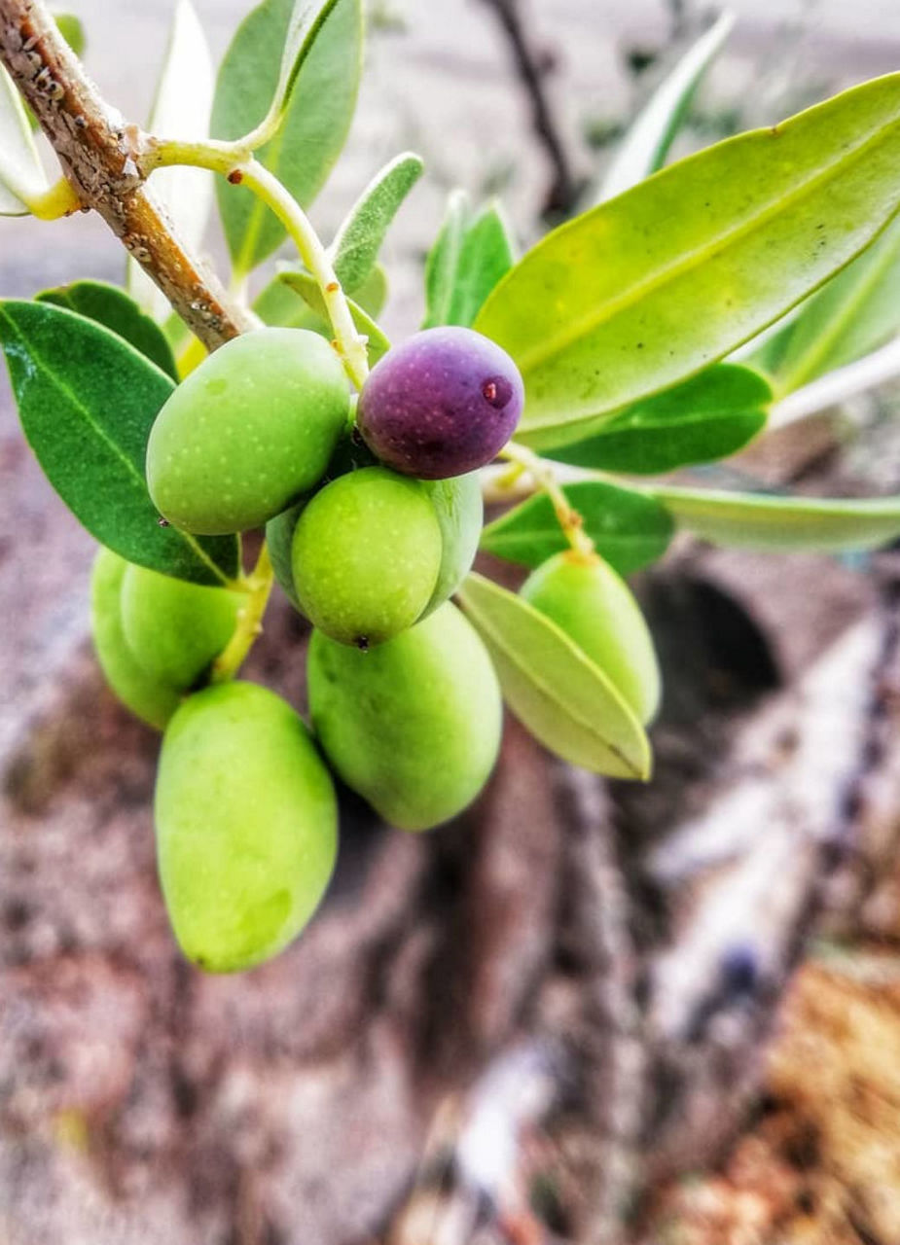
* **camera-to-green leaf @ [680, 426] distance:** 0.140m.
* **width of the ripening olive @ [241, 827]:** 0.016m.
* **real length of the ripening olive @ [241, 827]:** 0.026m.
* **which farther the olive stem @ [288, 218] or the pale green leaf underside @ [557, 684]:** The pale green leaf underside.
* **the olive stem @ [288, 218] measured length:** 0.024m.
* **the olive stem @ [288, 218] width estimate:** 0.002m.
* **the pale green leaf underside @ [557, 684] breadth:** 0.009m.
